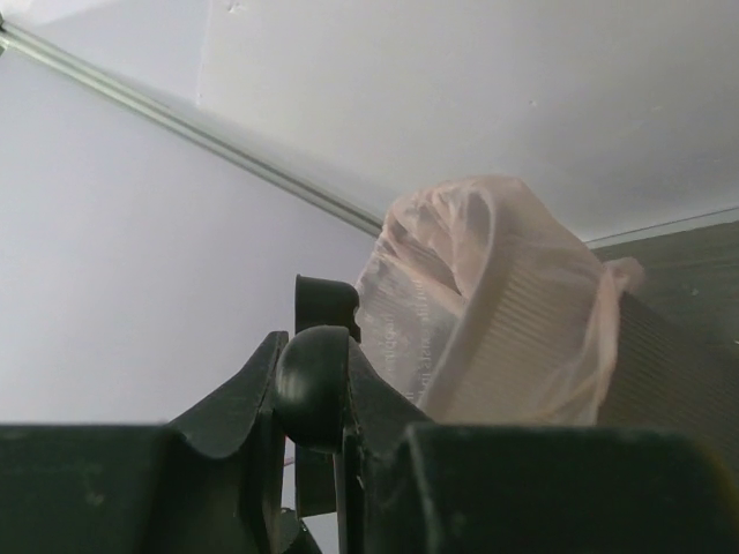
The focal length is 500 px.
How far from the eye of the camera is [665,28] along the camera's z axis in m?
0.407

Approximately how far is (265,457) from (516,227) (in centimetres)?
30.2

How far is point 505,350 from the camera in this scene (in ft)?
1.078

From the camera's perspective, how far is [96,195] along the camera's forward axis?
32.29 inches

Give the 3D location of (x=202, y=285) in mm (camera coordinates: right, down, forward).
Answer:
(-300, 15, 872)

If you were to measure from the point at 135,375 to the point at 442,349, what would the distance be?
0.565m

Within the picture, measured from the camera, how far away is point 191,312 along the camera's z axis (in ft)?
2.826

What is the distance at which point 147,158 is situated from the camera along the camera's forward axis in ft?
2.813

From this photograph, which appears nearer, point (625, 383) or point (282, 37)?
point (625, 383)

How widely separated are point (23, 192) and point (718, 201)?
0.971 metres

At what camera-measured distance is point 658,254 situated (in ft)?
2.014

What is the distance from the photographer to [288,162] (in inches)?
35.39

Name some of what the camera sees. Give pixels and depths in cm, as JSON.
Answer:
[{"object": "scoop handle", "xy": [312, 381], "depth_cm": 10.7}, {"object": "bin", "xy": [552, 346], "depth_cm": 33.7}]

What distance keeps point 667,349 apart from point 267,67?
548 millimetres

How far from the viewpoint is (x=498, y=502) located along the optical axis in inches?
1.26

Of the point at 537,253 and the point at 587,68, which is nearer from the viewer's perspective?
the point at 537,253

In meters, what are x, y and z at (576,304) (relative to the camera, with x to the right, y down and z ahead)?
(0.138, 0.018, 0.350)

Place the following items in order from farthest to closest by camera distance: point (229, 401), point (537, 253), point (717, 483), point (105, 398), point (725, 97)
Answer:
point (105, 398) → point (725, 97) → point (537, 253) → point (229, 401) → point (717, 483)
